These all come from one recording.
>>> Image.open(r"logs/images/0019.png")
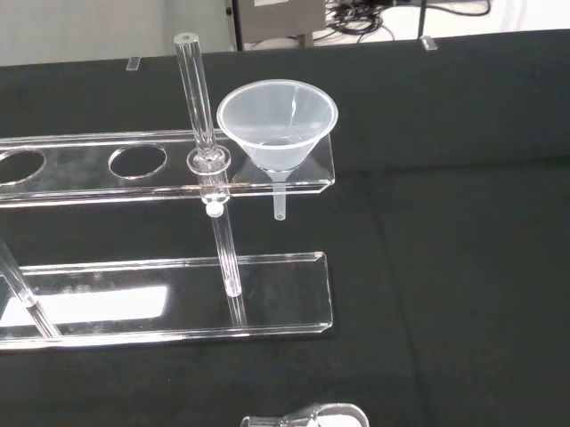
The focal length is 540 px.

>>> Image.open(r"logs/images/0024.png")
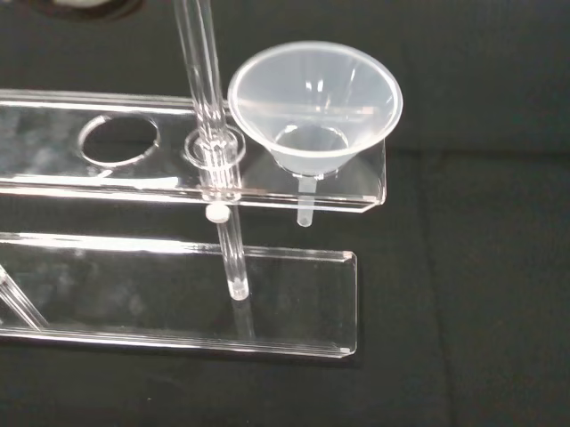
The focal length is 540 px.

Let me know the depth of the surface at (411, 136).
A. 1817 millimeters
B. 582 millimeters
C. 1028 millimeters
B

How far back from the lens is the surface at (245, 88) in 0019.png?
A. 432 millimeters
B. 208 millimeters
A

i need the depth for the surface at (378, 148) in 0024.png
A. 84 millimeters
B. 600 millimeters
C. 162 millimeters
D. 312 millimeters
D

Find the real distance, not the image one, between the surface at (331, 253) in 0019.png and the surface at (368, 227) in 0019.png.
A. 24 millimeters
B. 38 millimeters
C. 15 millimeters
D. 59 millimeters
D

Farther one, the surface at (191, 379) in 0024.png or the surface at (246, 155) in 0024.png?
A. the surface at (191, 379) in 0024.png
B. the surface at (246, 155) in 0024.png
A

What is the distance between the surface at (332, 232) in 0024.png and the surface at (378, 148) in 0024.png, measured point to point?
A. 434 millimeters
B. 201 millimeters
B

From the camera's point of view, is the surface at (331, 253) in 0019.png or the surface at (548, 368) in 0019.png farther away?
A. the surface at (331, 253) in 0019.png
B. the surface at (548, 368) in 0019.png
A

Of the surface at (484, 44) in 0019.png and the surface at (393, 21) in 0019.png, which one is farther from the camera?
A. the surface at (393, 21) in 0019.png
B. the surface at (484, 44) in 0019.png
A

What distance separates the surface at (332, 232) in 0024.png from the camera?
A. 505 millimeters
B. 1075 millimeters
A

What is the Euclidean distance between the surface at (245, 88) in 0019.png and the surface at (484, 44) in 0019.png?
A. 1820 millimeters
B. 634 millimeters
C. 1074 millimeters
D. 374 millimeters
B

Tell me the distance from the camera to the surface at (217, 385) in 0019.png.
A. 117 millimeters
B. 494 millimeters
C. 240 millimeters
B

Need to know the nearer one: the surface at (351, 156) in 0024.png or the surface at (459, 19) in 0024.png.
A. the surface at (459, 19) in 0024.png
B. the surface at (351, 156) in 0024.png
B

